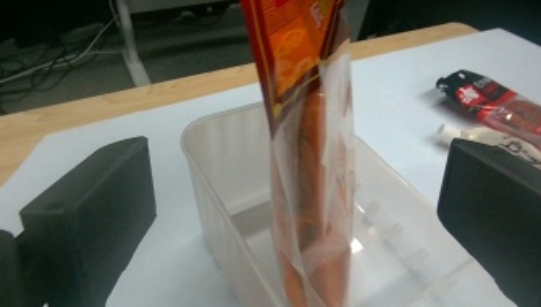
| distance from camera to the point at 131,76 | 5.3 feet |
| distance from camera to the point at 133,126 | 1.1 feet |
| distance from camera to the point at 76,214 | 0.2 feet |
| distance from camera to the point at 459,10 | 4.1 feet |
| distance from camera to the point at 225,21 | 7.0 feet |
